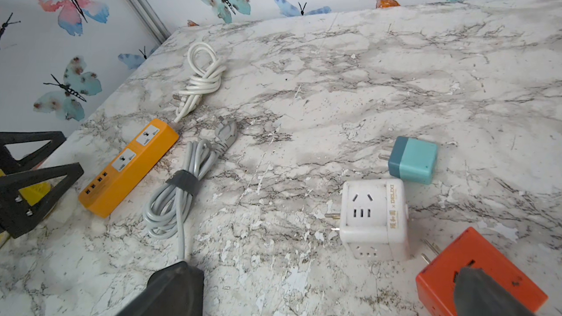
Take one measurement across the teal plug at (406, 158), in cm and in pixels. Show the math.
True size ≈ 4.7 cm
Edge pixels: (389, 155), (434, 164)
Size in the image = √((434 − 389)² + (164 − 155)²) = 46 px
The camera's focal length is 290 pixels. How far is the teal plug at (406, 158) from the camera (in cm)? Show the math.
Distance from the camera = focal length × true size ÷ size in the image = 290 × 4.7 ÷ 46 = 29.6 cm
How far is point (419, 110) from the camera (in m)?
0.391
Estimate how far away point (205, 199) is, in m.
0.405
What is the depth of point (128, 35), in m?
0.795
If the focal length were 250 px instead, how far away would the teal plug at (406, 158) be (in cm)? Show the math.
Distance from the camera = focal length × true size ÷ size in the image = 250 × 4.7 ÷ 46 = 25.5 cm
